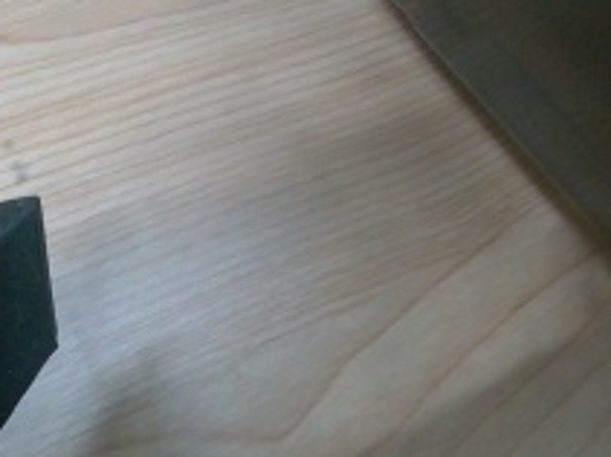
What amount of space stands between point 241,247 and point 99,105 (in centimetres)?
4.8

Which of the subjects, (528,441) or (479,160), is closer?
(528,441)

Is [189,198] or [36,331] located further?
[189,198]

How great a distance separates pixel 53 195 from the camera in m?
0.129

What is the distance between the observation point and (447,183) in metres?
0.134

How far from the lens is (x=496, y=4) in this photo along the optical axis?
0.346 ft

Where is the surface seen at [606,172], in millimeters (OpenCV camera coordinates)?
(49, -9, 103)

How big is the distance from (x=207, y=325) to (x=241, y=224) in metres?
0.022

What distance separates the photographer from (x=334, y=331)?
0.119 meters

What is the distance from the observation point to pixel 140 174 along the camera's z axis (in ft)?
0.432

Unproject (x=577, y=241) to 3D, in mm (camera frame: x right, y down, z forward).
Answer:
(56, 3, 129)

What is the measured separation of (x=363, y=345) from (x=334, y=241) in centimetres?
2.2

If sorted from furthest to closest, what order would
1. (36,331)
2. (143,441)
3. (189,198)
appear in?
1. (189,198)
2. (143,441)
3. (36,331)

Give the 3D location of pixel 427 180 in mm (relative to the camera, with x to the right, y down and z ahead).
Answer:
(26, -10, 134)

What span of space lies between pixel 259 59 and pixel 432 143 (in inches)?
1.77

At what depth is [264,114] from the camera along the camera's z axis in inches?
5.50

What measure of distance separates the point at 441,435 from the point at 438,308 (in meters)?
0.023

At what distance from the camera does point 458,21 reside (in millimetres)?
121

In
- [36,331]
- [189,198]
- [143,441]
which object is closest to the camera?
[36,331]

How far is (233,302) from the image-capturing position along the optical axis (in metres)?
0.121

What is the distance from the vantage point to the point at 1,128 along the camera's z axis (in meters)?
0.135

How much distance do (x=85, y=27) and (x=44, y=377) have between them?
8.4 centimetres

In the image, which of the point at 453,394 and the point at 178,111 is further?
the point at 178,111
